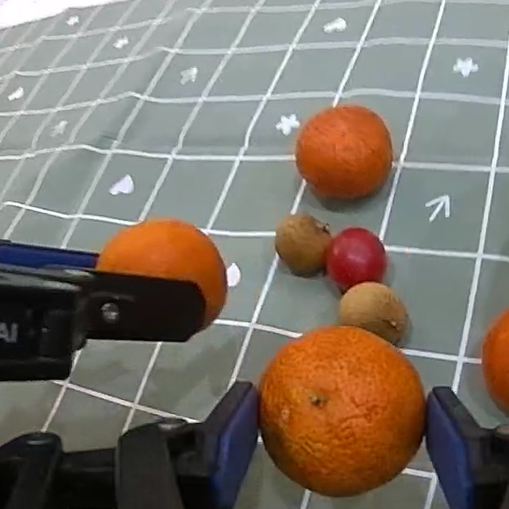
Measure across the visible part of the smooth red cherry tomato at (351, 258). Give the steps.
True size ≈ 2.7 cm
Opposite edges: (325, 265), (385, 250)
Apparent size = √((385 − 325)² + (265 − 250)²) = 62 px
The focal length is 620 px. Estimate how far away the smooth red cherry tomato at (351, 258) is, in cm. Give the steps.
Distance = focal length × true size ÷ apparent size = 620 × 2.7 ÷ 62 = 27.0 cm
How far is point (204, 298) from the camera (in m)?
0.182
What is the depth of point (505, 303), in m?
0.257
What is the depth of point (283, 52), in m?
0.395
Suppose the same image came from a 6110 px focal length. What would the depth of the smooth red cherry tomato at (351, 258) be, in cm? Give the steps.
Distance = focal length × true size ÷ apparent size = 6110 × 2.7 ÷ 62 = 266.1 cm
